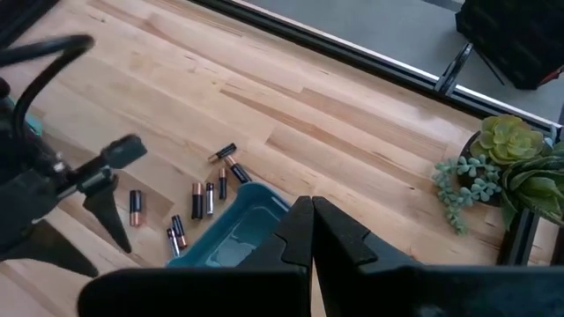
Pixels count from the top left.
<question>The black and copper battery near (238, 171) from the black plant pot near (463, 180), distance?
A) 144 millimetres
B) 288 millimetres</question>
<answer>B</answer>
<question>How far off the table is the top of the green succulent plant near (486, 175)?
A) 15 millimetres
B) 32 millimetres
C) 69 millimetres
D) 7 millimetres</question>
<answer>C</answer>
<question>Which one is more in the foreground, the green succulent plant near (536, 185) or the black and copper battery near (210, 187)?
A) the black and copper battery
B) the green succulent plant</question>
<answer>B</answer>
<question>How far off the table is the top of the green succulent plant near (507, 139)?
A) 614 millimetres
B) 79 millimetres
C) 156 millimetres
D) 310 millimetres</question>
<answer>B</answer>
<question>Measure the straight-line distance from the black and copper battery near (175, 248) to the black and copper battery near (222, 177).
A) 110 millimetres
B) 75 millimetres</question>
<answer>A</answer>
